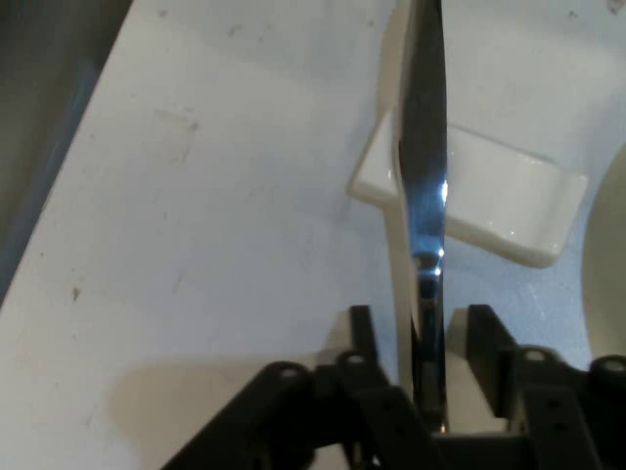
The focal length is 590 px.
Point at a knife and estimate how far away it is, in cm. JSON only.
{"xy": [423, 142], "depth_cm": 20.5}
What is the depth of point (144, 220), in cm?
23.0
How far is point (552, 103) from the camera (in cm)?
22.5
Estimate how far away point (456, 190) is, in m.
0.20
